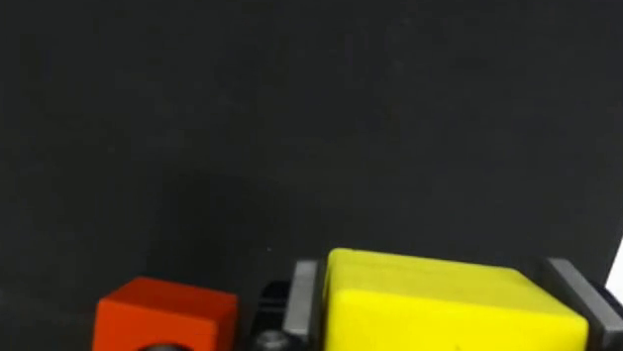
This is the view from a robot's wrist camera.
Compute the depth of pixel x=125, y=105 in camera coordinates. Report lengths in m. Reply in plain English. The estimated depth of pixel x=125, y=105 from the camera is 0.332 meters.
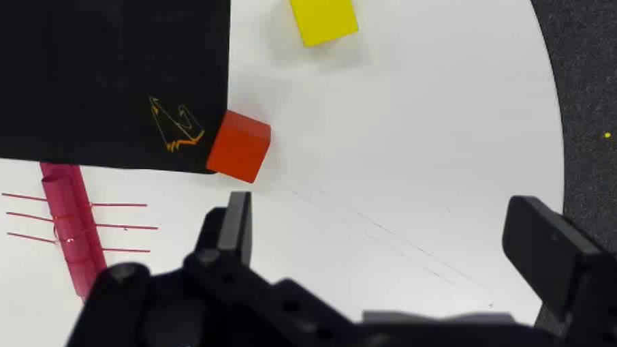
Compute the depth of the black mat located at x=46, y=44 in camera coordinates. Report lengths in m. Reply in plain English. The estimated depth of the black mat located at x=46, y=44 from the camera is 0.470 meters.
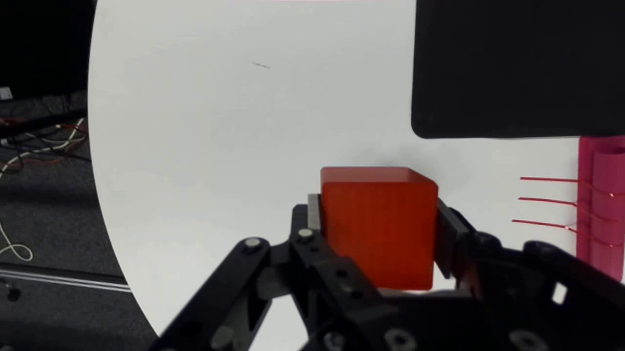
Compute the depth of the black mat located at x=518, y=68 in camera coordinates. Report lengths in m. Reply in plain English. The estimated depth of the black mat located at x=518, y=68 from the camera is 0.350 meters.
